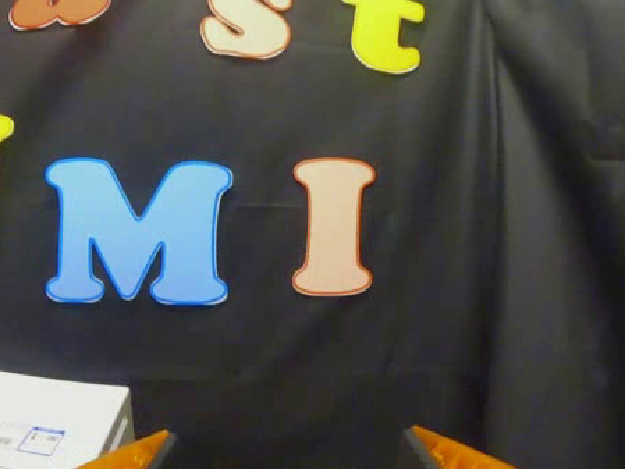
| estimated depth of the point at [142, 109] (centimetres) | 74.5 |
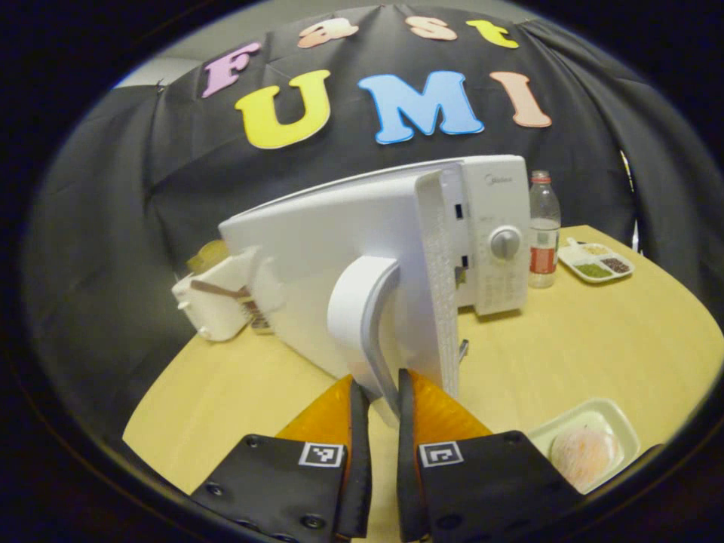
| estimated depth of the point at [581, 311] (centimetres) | 26.5 |
